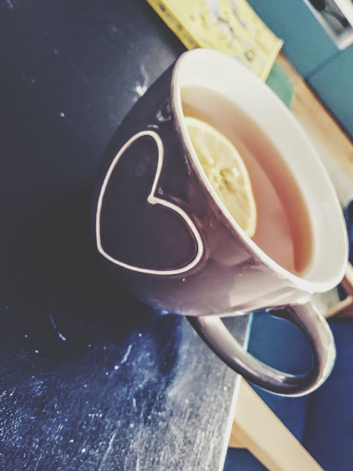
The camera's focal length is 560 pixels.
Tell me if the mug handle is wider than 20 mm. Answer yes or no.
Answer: yes
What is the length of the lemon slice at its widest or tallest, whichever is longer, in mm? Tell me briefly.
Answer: Lengthwise, the lemon slice comes in at around 57 mm.
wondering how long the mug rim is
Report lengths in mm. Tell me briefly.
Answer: The overall length of the mug rim works out to 92 mm.
